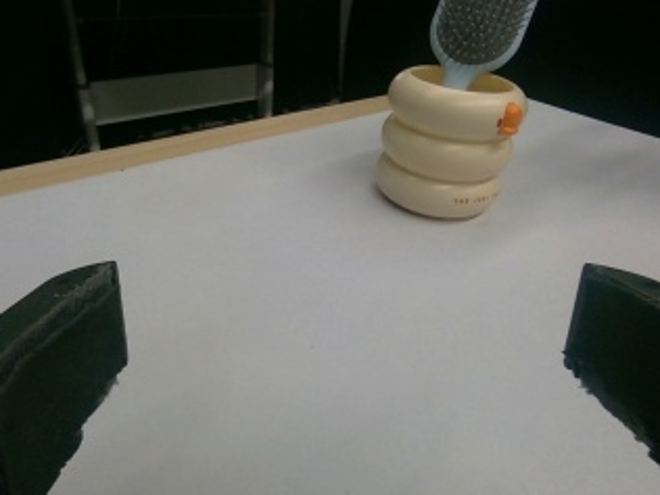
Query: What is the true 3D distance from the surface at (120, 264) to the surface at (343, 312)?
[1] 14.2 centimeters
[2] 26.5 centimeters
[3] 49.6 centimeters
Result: [1]
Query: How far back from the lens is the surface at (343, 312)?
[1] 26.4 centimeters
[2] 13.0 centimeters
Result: [1]
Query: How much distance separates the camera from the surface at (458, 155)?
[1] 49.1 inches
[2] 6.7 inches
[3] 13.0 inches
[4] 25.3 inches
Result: [3]
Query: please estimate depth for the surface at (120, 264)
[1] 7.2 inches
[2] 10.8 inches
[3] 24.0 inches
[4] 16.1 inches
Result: [2]
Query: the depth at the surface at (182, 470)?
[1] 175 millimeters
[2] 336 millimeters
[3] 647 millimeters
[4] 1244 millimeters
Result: [1]
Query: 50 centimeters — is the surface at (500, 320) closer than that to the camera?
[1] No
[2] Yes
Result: [2]
